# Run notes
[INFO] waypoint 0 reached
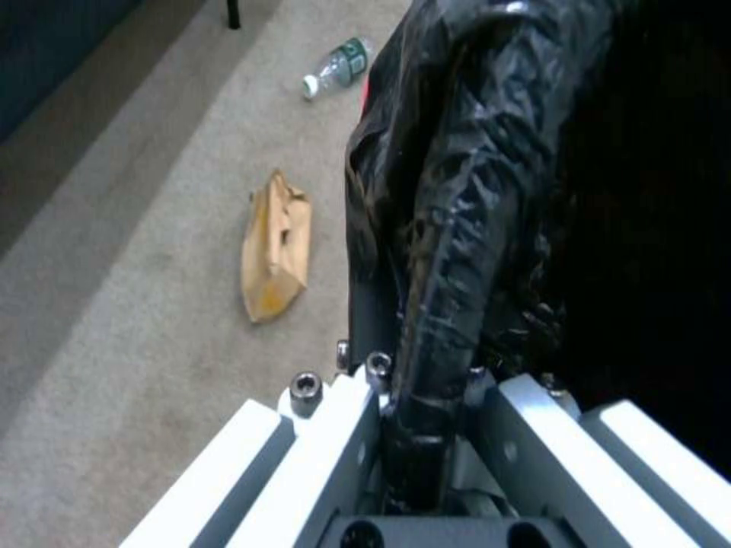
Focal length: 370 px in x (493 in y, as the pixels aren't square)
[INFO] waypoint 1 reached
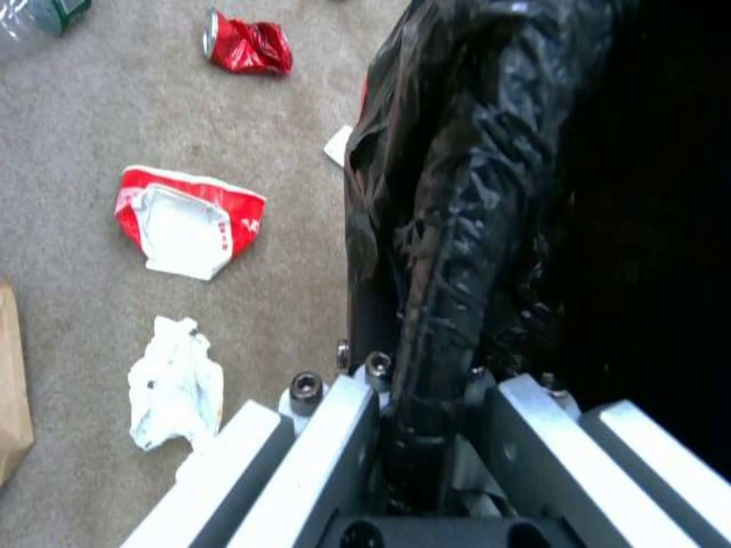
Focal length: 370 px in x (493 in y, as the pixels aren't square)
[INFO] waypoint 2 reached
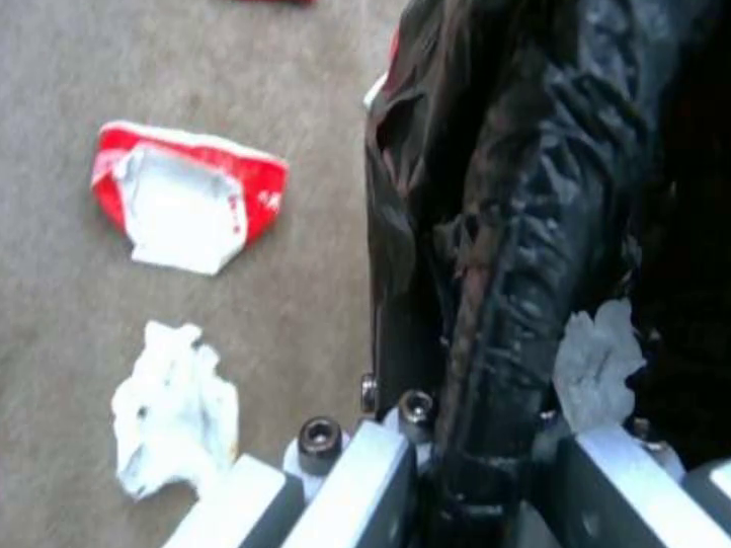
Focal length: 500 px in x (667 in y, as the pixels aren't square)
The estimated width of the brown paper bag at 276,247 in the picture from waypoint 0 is 10.0 centimetres.
